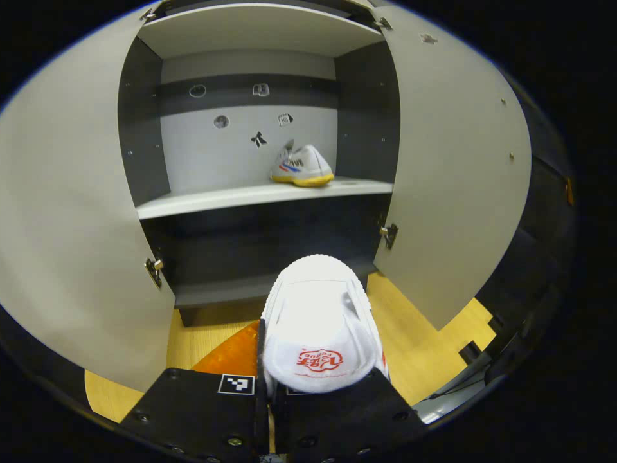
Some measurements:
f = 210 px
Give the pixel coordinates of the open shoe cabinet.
[253, 193]
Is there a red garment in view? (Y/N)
N
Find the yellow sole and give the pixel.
[312, 182]
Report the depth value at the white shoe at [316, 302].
11.3 cm
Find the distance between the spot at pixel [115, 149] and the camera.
15.5 cm
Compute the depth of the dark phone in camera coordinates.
not found
